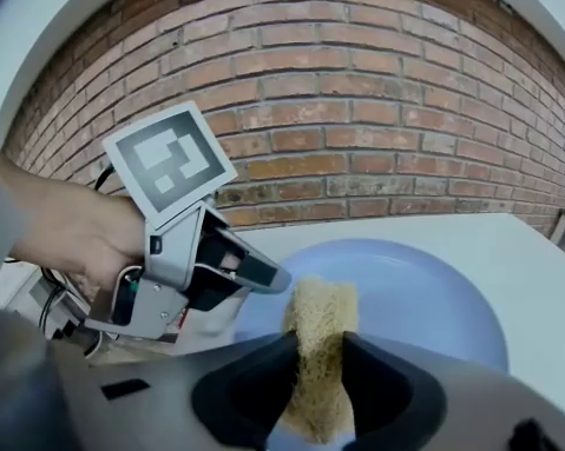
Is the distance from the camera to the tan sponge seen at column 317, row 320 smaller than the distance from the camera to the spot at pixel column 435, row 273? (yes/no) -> yes
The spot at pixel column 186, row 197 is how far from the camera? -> 10.8 cm
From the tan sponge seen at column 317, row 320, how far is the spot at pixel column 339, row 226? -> 25.1 cm
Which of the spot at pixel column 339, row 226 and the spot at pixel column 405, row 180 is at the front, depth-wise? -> the spot at pixel column 339, row 226
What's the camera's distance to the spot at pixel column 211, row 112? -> 37.1 cm
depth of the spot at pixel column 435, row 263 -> 16.9 cm
